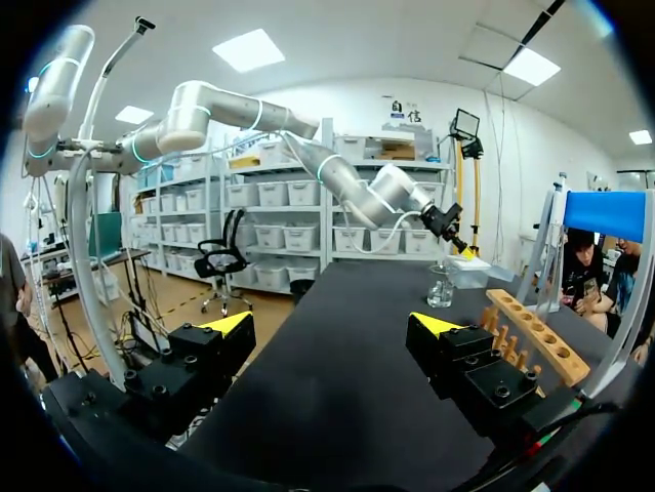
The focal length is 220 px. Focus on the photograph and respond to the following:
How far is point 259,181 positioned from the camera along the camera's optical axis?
2.495 m

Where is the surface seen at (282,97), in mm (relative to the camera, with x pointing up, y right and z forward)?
(1932, -604, 2313)

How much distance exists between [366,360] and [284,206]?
1.876 meters

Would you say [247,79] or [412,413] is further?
[247,79]

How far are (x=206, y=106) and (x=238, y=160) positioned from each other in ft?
6.280

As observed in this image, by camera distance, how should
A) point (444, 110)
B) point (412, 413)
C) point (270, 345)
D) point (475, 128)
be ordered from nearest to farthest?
point (412, 413) < point (270, 345) < point (475, 128) < point (444, 110)

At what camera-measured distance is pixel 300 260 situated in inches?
91.73

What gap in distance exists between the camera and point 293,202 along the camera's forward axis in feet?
6.580

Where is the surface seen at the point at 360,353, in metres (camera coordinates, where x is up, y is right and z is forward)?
(-0.161, 0.048, 0.295)

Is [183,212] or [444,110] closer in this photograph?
[444,110]

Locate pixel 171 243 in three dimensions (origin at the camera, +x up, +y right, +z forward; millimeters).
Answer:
(18, -2191, 2471)

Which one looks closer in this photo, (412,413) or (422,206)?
(412,413)

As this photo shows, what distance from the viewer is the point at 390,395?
0.672 feet

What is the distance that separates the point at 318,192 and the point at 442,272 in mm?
1660

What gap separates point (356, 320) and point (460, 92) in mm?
2986

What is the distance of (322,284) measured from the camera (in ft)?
1.932

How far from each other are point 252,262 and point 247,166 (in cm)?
107.5

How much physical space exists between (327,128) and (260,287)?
1.722 meters

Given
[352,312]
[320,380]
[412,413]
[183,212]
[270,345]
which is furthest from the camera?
[183,212]

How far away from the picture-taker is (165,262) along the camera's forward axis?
8.657ft

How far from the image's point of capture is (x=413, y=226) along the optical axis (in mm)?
2135

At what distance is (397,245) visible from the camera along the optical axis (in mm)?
1833

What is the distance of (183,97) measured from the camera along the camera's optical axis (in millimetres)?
346
